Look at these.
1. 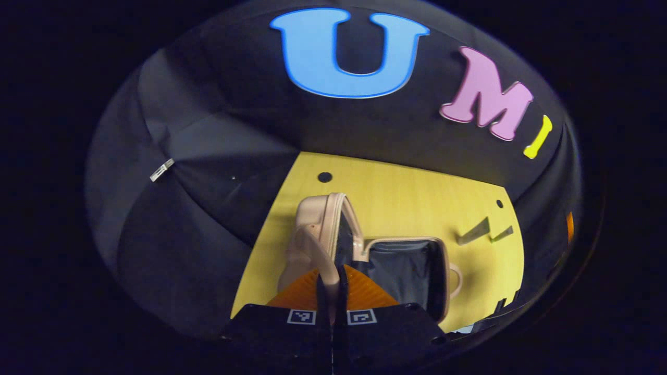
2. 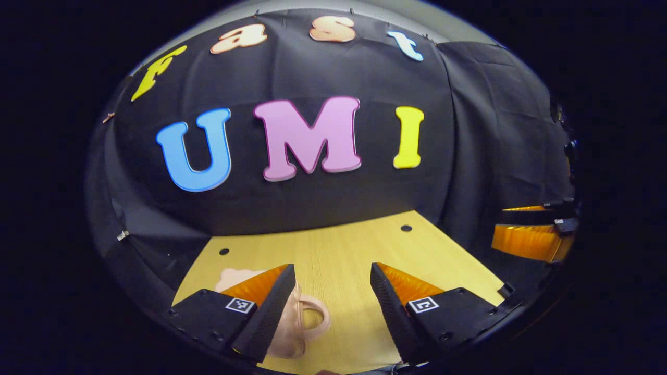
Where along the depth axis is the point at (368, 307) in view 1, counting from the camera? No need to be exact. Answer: 3 inches
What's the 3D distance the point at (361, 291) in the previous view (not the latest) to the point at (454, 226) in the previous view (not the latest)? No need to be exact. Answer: 22 inches
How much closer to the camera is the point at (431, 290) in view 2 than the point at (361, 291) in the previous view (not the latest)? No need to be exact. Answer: 1 inch
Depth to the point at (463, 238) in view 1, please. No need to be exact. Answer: 16 inches
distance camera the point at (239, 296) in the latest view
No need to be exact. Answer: 3 inches
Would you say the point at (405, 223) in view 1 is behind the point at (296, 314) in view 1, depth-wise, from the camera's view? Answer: yes
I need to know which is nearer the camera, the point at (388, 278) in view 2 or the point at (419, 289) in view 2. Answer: the point at (419, 289) in view 2
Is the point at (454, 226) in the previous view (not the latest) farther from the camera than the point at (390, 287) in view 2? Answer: yes
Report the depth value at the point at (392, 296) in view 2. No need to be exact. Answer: 3 inches
